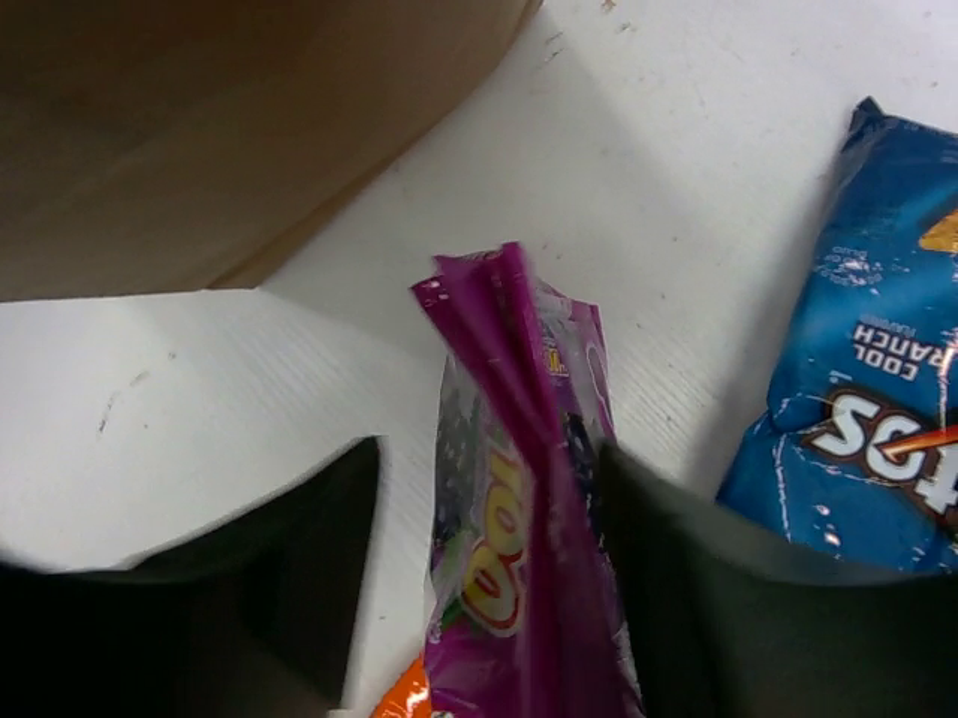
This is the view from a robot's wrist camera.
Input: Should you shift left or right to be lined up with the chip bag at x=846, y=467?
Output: Pretty sure it's right.
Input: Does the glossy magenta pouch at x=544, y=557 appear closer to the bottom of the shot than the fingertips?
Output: Yes.
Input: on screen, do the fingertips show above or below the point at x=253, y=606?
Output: In the picture, the fingertips are above the point at x=253, y=606.
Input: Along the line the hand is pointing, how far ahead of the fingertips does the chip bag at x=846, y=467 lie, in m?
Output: Around 0.022 m to go.
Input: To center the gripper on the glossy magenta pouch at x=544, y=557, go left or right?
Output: Right, that's it.
